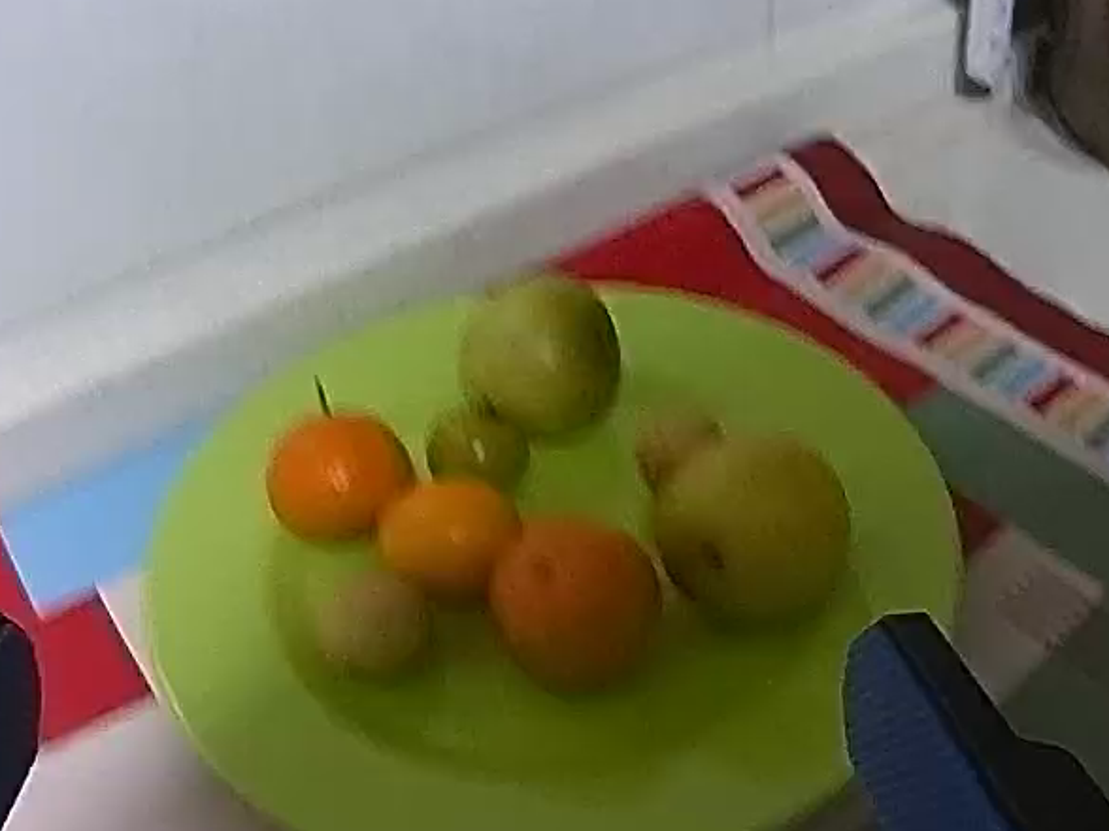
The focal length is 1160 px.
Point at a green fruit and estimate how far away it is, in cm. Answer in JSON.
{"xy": [753, 517], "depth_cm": 26.5}
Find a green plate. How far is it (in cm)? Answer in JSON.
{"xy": [459, 773], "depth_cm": 25.7}
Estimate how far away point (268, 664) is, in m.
0.283
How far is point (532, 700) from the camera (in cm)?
27.6
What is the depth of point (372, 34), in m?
0.367
